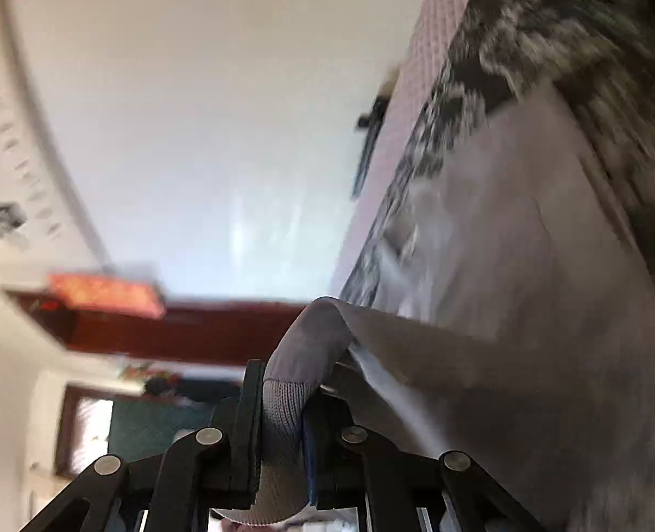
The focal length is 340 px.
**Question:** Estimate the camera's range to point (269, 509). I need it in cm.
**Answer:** 8 centimeters

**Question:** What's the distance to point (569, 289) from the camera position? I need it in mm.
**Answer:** 174 millimeters

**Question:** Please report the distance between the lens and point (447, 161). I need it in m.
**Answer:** 0.35 meters

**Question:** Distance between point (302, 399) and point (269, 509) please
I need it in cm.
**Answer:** 4 centimeters

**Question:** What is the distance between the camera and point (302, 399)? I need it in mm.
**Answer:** 93 millimeters

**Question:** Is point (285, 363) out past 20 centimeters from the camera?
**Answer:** no

